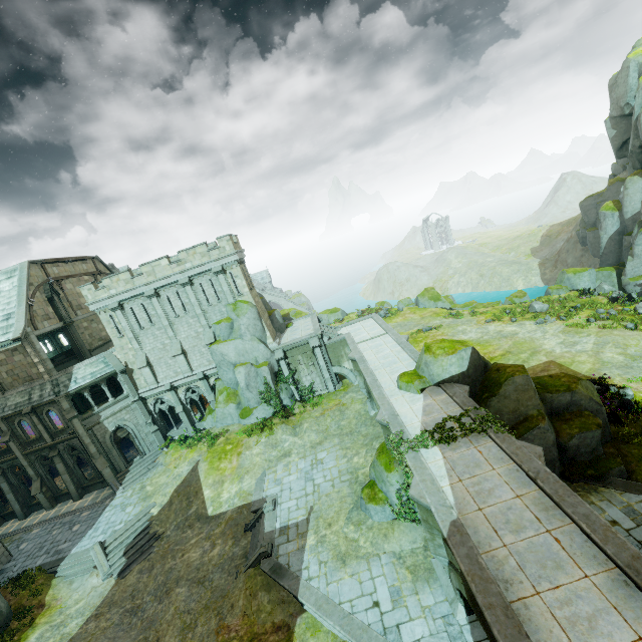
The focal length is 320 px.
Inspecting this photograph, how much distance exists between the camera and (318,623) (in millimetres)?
14062

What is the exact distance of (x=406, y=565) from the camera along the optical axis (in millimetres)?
14305

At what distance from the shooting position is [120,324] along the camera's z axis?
29.1 metres

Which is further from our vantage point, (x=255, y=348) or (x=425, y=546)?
(x=255, y=348)

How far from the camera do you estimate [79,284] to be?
34.2 m

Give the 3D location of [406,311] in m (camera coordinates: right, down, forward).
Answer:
(12.32, -1.37, 46.12)

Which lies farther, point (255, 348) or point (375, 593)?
point (255, 348)

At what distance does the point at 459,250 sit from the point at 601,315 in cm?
5375

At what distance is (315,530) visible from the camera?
1756cm

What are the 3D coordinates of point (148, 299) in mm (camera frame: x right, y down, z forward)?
(-15433, -1935, 28797)

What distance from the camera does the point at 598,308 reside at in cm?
2919

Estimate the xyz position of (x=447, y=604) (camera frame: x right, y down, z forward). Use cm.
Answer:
(493, 1101, 1247)

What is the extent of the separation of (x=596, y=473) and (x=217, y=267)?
28346 mm

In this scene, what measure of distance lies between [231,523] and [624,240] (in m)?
45.2

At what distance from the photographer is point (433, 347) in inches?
723

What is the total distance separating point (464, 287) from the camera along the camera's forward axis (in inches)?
2753

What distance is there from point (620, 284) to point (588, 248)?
2763 centimetres

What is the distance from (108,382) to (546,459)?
36.6 metres

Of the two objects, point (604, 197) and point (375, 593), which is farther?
point (604, 197)

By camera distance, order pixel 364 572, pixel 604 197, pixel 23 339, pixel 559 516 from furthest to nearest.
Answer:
pixel 604 197 > pixel 23 339 > pixel 364 572 > pixel 559 516

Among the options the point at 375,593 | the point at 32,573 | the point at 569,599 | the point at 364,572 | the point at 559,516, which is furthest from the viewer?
the point at 32,573

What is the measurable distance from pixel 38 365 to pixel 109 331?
18.5ft

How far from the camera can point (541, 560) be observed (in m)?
8.65
